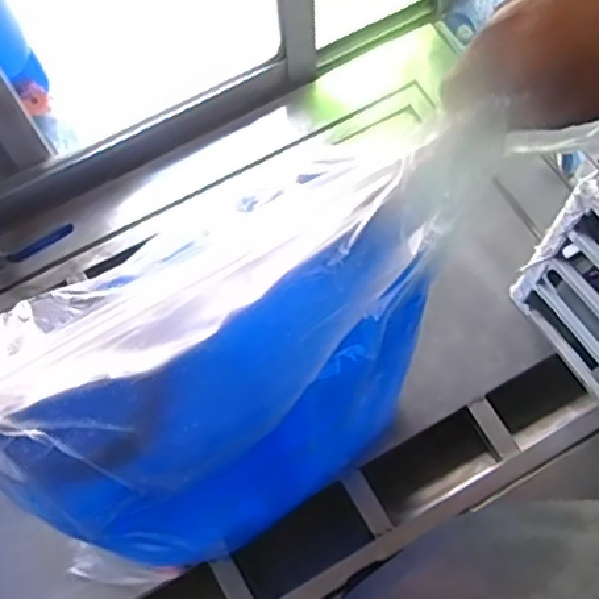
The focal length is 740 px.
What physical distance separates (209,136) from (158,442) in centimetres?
76.1

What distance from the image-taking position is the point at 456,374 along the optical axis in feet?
2.977

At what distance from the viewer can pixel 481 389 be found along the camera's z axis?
2.970ft

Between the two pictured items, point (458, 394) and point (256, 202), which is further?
point (458, 394)

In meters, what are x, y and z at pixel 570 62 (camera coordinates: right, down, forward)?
(0.118, -0.102, 0.320)

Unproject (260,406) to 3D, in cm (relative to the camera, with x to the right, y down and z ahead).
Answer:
(-2.3, 6.3, 43.4)

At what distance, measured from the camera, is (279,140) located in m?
1.057

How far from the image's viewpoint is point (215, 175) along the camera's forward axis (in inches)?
41.77

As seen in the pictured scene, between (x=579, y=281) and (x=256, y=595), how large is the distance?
19.84 inches

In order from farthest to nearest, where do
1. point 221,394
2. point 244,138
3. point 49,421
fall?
point 244,138, point 221,394, point 49,421

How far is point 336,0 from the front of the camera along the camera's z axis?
4.145ft

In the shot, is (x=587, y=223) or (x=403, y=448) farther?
(x=403, y=448)

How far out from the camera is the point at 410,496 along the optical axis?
88.6cm

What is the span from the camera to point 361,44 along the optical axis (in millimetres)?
1162

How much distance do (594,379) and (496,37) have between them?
2.090 feet

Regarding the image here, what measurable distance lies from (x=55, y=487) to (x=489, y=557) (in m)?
0.253

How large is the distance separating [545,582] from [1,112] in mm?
821

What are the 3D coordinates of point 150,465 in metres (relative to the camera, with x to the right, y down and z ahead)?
(-0.083, 0.093, 0.412)

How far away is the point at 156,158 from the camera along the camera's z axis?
1.087m

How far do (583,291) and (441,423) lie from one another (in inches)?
9.53

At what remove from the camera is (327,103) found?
1.163 metres

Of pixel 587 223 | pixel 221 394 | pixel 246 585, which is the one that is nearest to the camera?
pixel 221 394

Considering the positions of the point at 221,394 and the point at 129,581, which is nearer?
the point at 221,394
